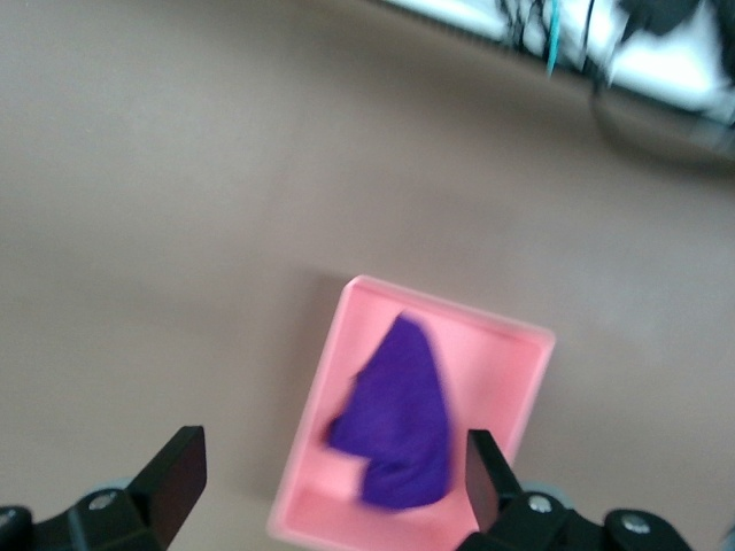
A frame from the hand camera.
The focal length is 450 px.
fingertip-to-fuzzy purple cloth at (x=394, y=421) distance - 0.42 m.
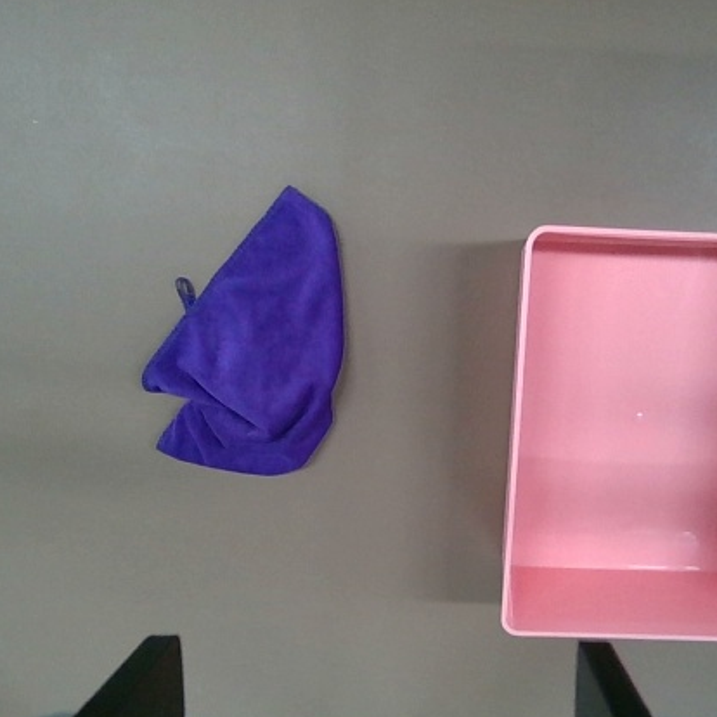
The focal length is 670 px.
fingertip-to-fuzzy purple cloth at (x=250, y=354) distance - 0.44 m.
